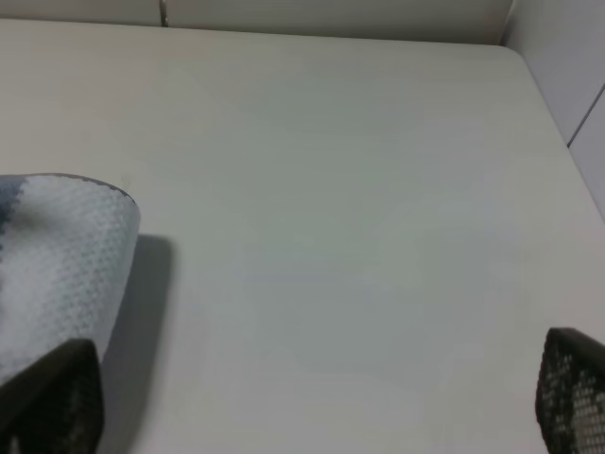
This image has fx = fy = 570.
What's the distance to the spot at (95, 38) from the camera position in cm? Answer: 63.6 cm
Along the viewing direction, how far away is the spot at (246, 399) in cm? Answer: 38.6 cm
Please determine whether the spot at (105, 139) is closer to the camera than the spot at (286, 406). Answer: no
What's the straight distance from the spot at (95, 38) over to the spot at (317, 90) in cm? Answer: 25.0 cm
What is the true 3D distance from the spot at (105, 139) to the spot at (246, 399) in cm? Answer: 28.6 cm
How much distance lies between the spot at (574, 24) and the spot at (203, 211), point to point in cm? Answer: 42.8 cm
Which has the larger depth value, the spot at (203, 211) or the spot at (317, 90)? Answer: the spot at (317, 90)
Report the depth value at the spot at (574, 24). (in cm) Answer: 59.9 cm
